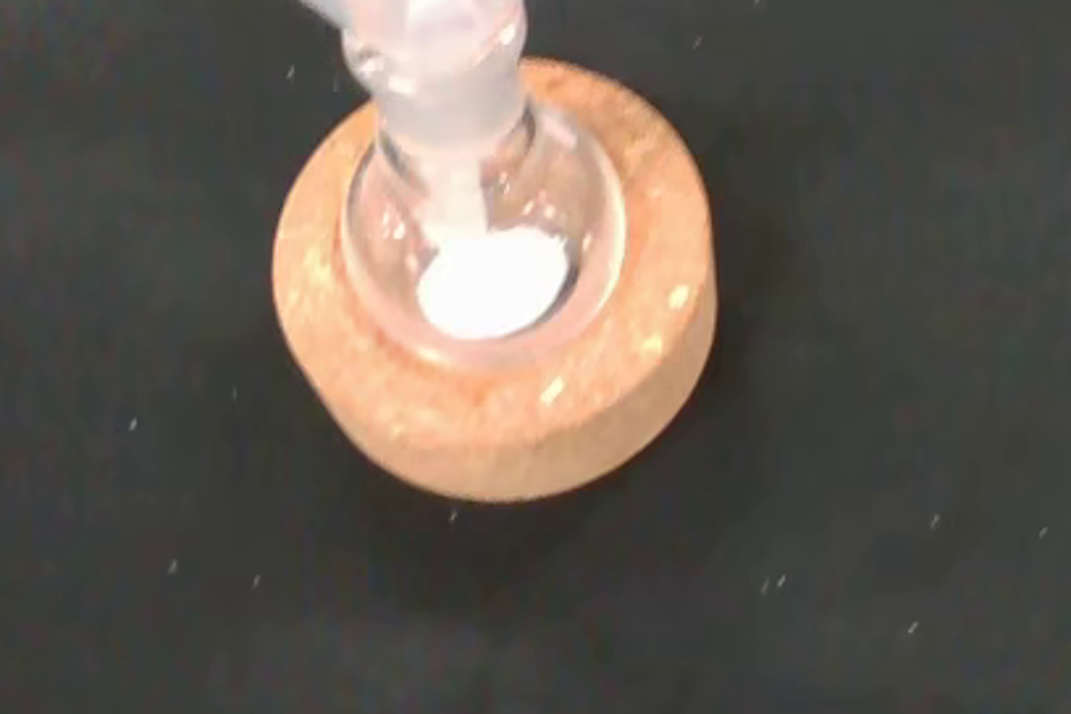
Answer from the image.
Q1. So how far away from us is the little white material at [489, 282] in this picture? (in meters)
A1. around 0.272 m

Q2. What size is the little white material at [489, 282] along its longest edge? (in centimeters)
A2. around 2.6 cm

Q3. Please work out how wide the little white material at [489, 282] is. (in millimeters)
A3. around 17 mm

